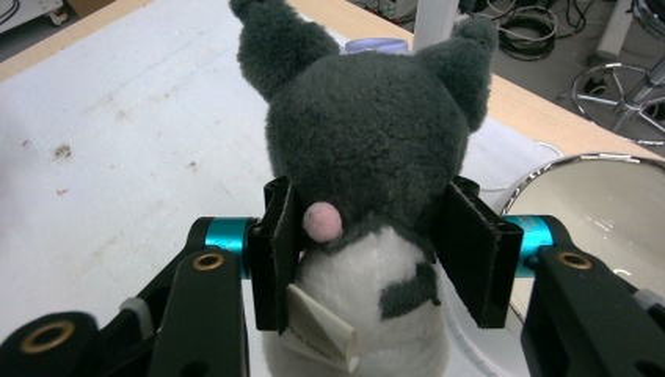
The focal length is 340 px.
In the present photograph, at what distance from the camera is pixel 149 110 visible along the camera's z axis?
0.39 m

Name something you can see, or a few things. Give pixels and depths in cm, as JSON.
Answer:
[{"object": "plush", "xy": [369, 157], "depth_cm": 7.8}, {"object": "bowl", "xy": [604, 204], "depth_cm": 23.1}]

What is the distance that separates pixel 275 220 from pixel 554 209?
25.4cm

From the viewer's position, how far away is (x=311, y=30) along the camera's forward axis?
9.2 centimetres

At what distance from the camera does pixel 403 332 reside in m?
0.08

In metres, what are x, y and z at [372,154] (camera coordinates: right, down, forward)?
(0.009, -0.008, 0.078)

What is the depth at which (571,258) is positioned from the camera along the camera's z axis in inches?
2.69

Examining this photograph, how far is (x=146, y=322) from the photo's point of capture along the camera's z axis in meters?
0.07

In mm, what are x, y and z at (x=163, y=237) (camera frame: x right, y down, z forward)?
(-154, 46, 311)

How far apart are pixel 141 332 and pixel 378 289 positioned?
0.05 meters

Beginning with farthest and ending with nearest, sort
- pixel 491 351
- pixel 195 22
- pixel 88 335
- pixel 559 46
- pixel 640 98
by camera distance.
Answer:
pixel 559 46, pixel 640 98, pixel 195 22, pixel 491 351, pixel 88 335

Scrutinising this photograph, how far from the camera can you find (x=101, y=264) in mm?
302

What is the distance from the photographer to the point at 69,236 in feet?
1.05

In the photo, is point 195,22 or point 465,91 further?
point 195,22

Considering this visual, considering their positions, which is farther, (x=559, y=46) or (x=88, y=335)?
(x=559, y=46)

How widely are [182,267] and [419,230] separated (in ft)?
0.18

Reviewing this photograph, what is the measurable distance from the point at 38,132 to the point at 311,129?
0.46m

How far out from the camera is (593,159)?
208 mm
